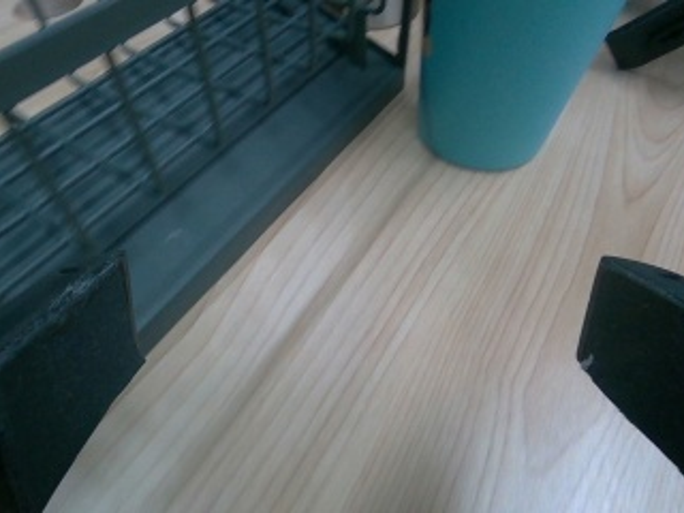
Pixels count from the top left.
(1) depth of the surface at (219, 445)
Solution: 5.5 inches.
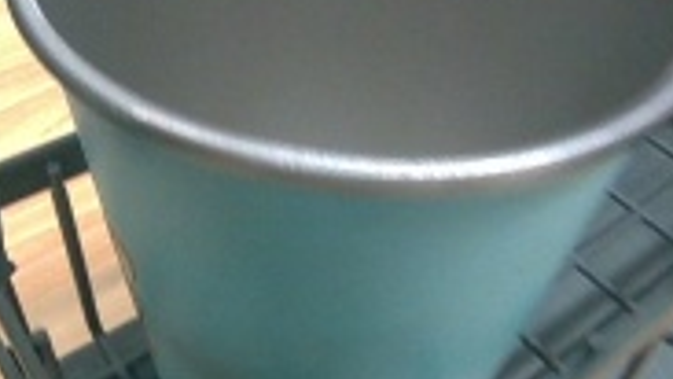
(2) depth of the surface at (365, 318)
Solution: 3.6 inches.
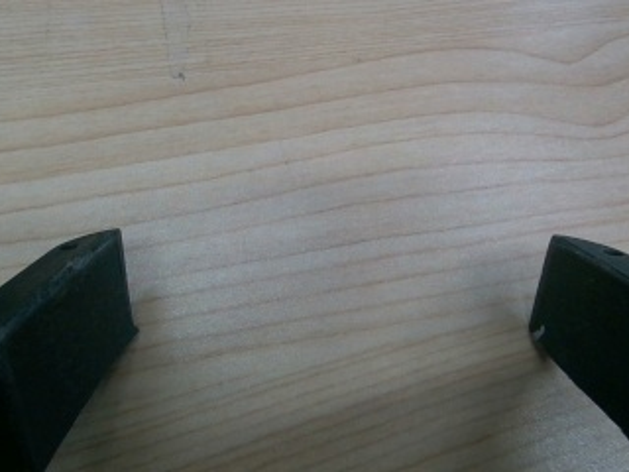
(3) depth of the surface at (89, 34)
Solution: 5.2 inches.
